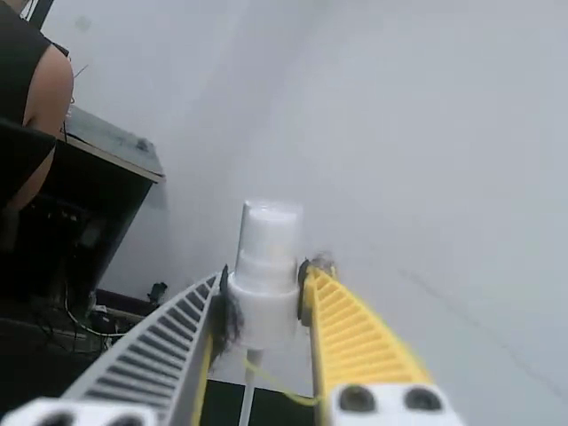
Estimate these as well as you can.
the spot at (304,69) depth estimate ... 4.9 ft
closer to camera (the spot at (385,51) vs the spot at (137,93)) ... The spot at (385,51)
the spot at (154,23) vs the spot at (471,76) farther ... The spot at (154,23)
the spot at (203,147) distance from lens ... 6.4 ft
